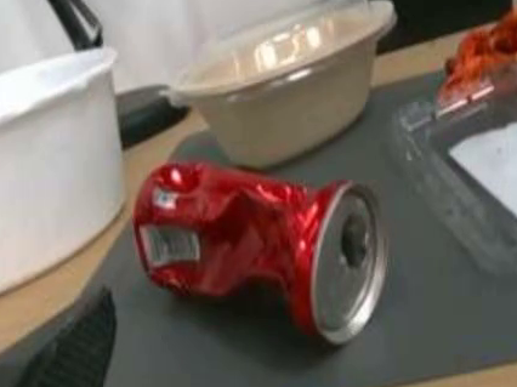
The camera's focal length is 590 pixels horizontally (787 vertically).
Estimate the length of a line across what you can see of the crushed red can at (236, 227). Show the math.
Actual span ≈ 13.1 cm
Edges: (138, 193), (385, 279)
Span in pixels = √((385 - 138)² + (279 - 193)²) = 262 px
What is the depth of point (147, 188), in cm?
30.5
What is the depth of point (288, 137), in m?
0.443
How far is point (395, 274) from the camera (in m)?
0.284
